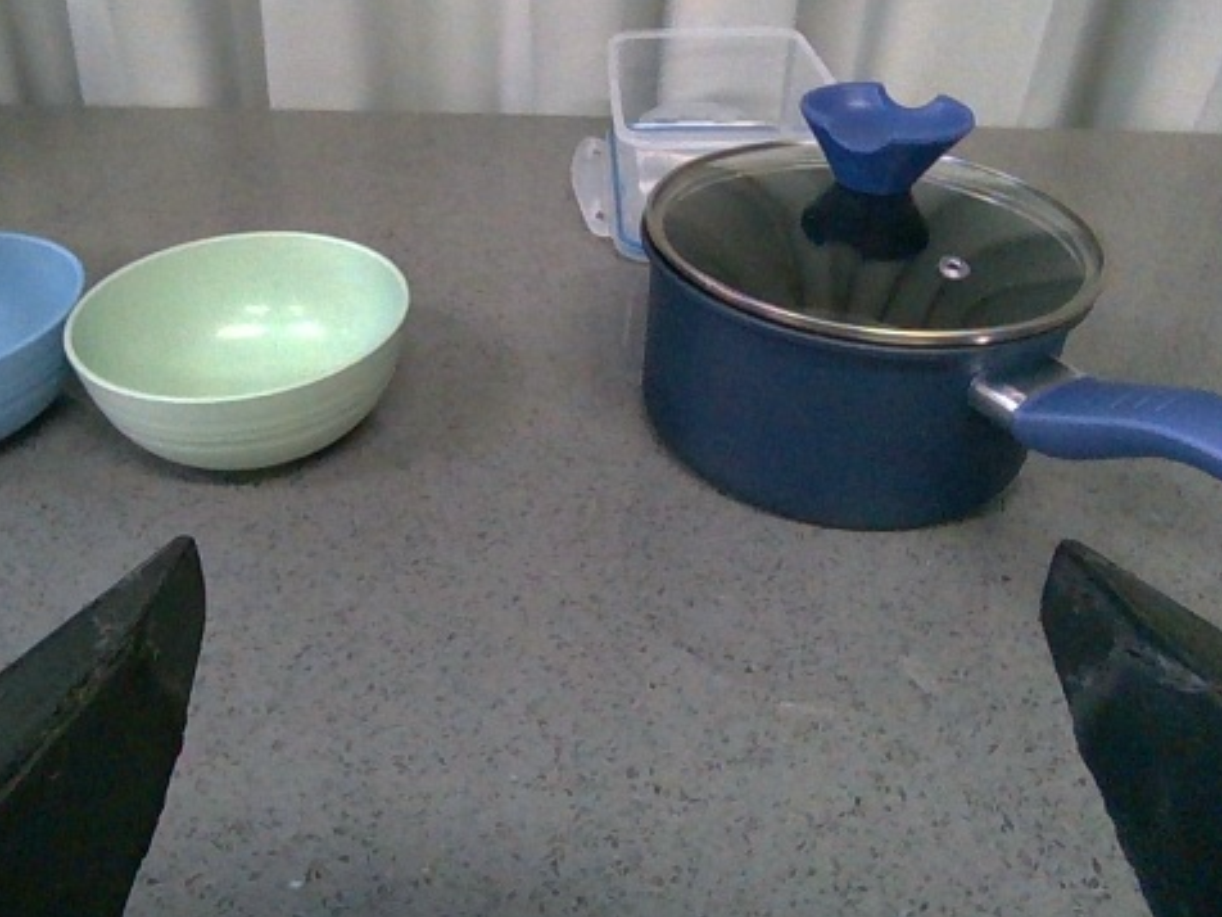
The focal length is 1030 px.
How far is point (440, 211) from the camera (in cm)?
62.3
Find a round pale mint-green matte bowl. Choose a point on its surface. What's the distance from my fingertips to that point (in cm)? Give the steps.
Where the fingertips would meet: pixel (600, 565), depth ≈ 10.0 cm
Round pale mint-green matte bowl: pixel (237, 350), depth ≈ 46.3 cm
Ahead = object depth - fingertip depth = 46.3 - 10.0 = 36.3 cm
Right of the fingertips ≈ -13.6 cm
Down from the fingertips ≈ -1.6 cm
Total distance = sqrt(ahead^2 + right^2 + down^2) = sqrt(36.3^2 + (-13.6)^2 + (-1.6)^2) = 38.8 cm
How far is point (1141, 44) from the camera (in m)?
0.75
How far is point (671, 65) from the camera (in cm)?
73.3
